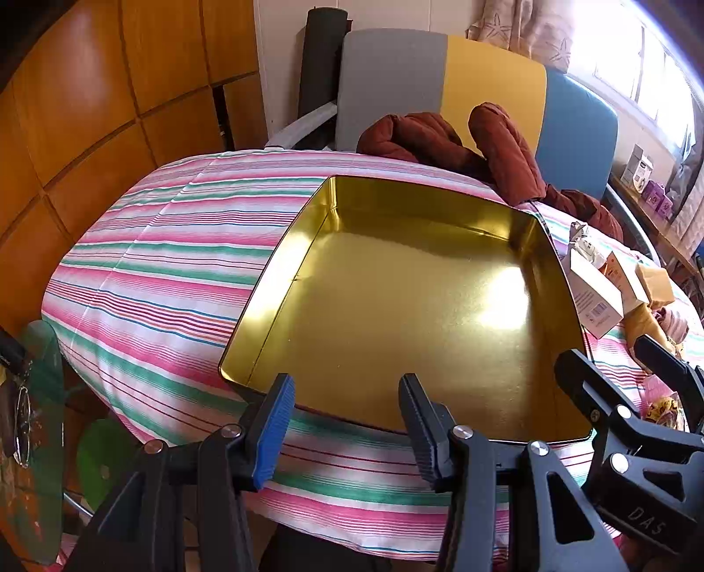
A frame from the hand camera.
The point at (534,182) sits 14 inches from the camera.
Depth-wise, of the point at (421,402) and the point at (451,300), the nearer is the point at (421,402).
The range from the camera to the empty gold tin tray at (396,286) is 10 inches.
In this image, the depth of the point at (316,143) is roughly 36 inches.
